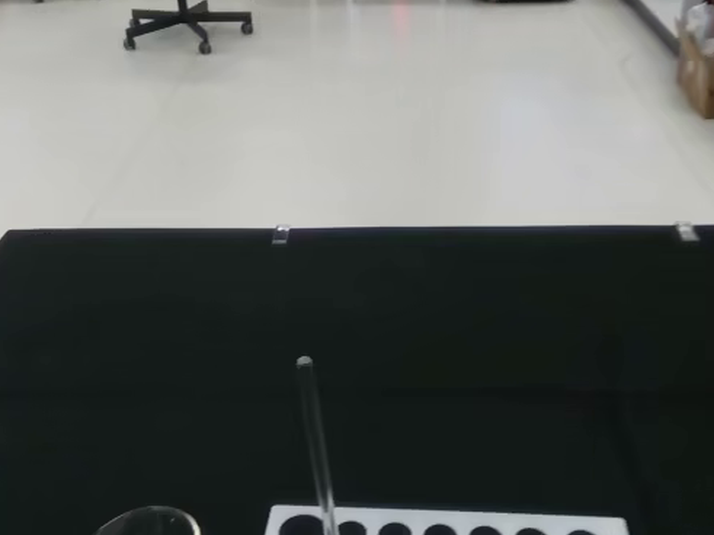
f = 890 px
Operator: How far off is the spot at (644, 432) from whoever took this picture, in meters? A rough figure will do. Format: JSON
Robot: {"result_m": 0.76}
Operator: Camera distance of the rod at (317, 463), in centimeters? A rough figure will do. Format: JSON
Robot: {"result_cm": 49}
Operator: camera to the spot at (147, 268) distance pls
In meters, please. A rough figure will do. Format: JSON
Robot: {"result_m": 1.04}
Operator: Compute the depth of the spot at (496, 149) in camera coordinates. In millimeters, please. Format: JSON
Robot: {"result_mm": 2947}
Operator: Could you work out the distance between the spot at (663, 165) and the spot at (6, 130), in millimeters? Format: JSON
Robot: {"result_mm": 2211}
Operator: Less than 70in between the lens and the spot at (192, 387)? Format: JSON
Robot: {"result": true}
